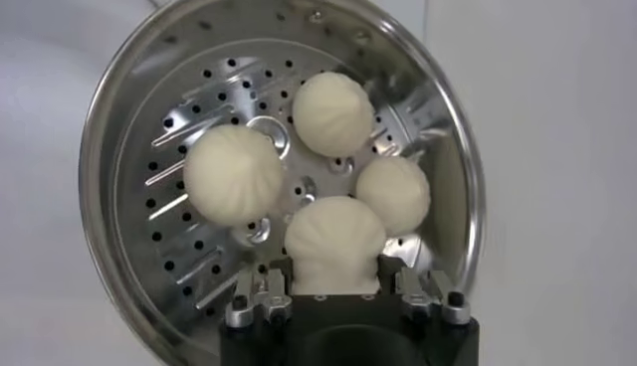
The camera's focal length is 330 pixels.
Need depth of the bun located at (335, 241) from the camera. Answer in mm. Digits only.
220
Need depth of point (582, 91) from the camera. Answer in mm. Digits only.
345
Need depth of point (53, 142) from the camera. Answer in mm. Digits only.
346
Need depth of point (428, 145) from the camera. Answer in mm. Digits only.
318
